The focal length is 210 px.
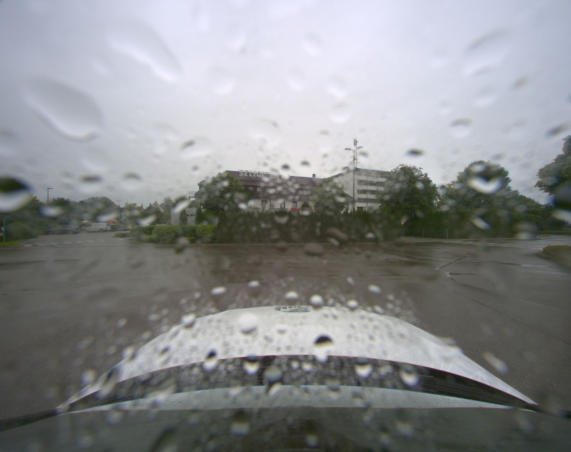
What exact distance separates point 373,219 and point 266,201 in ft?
84.8

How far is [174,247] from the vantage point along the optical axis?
19.9 m

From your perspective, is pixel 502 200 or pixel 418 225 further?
pixel 502 200

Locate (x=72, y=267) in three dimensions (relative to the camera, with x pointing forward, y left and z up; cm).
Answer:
(891, 905, -176)

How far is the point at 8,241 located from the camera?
72.3 ft

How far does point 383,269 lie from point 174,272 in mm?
7337

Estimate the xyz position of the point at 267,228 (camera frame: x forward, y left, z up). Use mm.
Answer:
(19686, 1997, -355)

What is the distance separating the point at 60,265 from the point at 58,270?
1425 mm

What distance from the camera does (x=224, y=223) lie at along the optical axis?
19.5 m

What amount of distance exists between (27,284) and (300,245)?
52.8ft

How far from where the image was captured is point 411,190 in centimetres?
2333

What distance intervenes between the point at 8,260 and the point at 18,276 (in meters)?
6.21

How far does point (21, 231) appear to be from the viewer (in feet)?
81.3

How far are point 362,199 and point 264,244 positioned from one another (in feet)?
193

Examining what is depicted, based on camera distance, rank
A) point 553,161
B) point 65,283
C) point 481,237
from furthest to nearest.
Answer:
point 481,237 > point 553,161 > point 65,283

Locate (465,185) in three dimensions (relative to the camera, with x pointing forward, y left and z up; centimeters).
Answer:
(3250, -2677, 588)

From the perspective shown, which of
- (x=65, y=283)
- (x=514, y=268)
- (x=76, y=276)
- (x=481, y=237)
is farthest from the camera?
(x=481, y=237)

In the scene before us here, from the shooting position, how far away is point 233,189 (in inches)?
932

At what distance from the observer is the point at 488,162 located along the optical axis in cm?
3198

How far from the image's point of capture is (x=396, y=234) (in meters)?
20.0

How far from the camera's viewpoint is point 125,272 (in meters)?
7.59

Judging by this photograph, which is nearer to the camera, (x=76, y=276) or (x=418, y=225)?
(x=76, y=276)

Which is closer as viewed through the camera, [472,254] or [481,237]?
[472,254]
